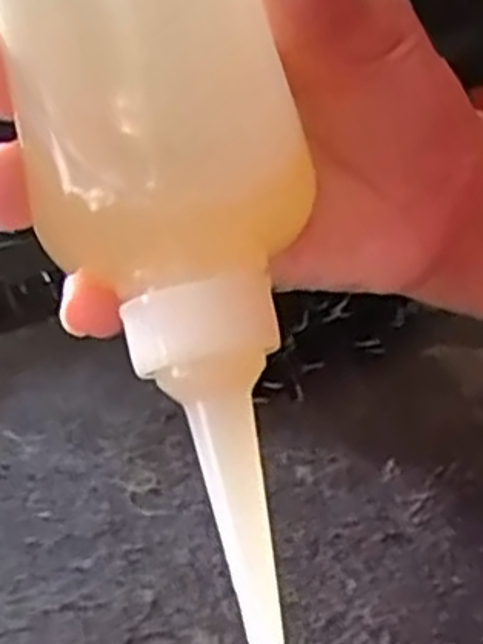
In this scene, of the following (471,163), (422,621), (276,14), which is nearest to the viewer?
(276,14)

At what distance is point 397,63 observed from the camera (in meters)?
0.22

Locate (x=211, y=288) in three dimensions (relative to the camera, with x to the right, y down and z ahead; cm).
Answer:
(-0.5, -0.6, 17.7)

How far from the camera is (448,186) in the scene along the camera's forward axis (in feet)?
0.82

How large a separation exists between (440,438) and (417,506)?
0.03 meters

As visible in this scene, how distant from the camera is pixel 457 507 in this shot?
349 mm

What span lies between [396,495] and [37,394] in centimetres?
14.1

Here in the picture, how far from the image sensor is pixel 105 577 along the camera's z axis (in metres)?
0.33

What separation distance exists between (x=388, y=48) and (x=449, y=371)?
20.9 cm

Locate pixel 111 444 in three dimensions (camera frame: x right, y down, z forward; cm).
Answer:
(-4.7, 4.5, 36.8)

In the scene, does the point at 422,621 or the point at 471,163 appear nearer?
the point at 471,163

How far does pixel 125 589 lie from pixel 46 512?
0.04 meters

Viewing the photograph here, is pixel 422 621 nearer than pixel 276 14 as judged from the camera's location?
No

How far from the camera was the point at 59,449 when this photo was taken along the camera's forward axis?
14.50 inches

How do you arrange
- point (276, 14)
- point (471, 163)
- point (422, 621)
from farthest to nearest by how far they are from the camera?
1. point (422, 621)
2. point (471, 163)
3. point (276, 14)

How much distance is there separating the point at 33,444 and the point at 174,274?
0.21m

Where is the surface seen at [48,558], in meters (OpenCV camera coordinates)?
(-0.064, 0.079, 0.334)

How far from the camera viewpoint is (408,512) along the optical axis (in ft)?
1.14

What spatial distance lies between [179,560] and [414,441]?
3.92 inches

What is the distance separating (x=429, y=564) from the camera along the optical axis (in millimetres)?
332

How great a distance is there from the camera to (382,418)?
1.238 ft

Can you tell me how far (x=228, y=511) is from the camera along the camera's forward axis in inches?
7.39
